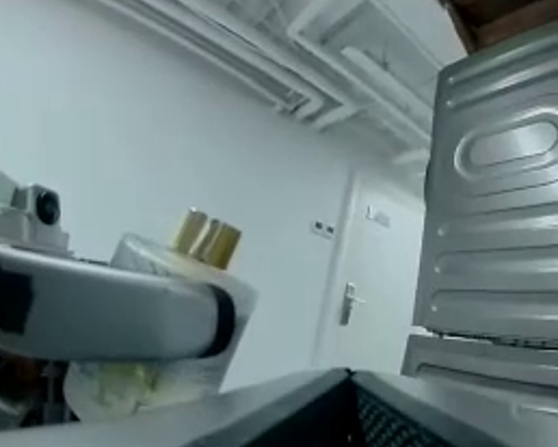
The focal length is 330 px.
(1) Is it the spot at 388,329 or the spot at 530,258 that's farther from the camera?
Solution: The spot at 388,329 is the more distant one.
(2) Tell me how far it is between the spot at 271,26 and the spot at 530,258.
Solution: Straight line: 2.10 m.
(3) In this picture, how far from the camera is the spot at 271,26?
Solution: Estimated at 1.99 m.
